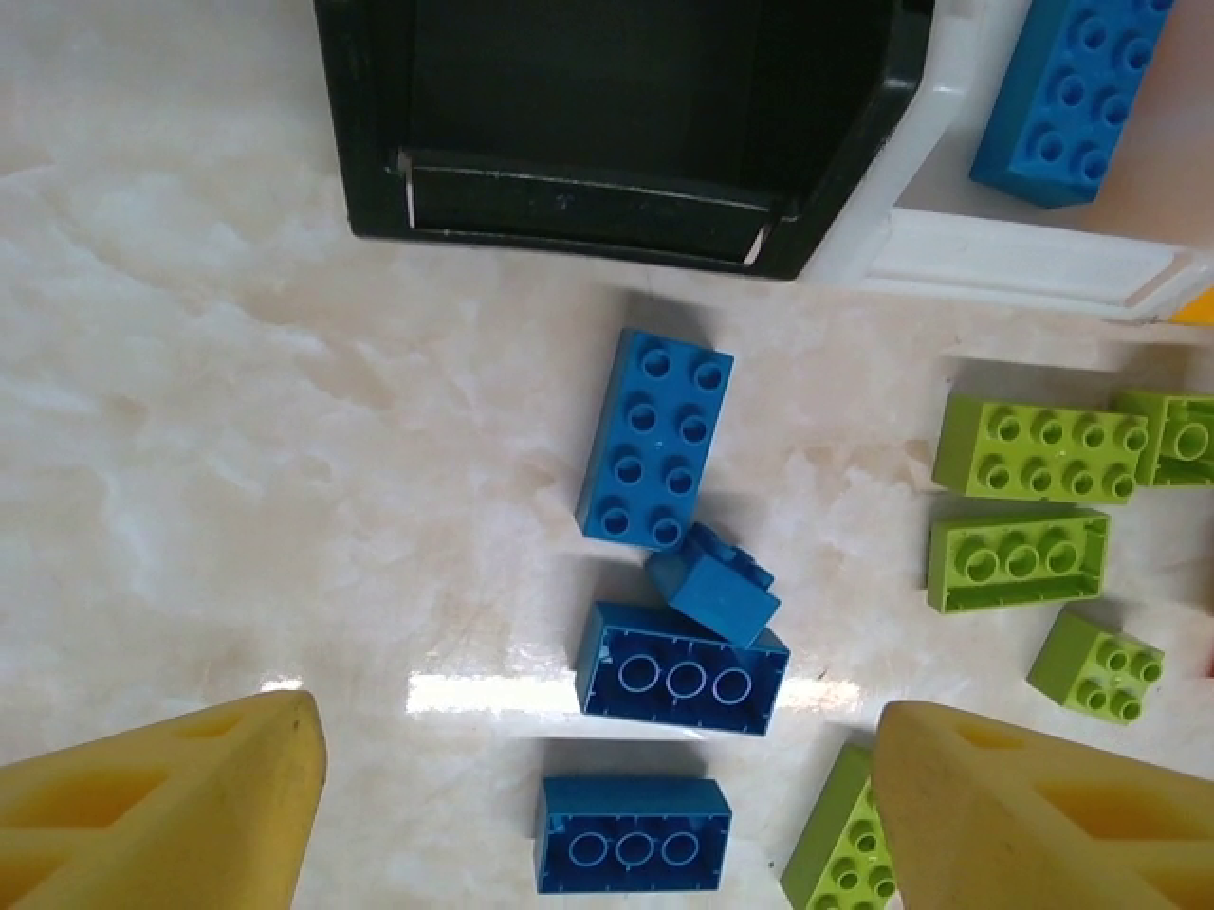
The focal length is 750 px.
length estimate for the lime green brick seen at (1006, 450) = 3 inches
